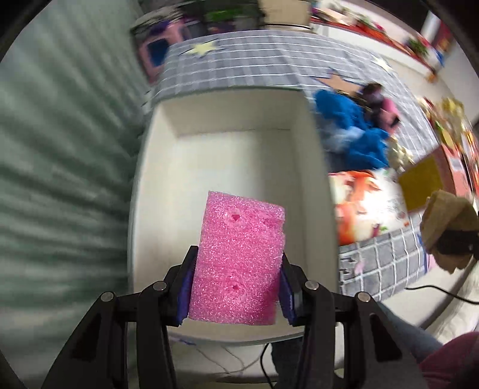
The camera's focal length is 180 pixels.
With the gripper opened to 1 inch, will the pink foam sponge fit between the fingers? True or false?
false
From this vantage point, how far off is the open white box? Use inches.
approximately 8.3 inches
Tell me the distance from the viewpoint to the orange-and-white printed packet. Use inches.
approximately 7.3 inches
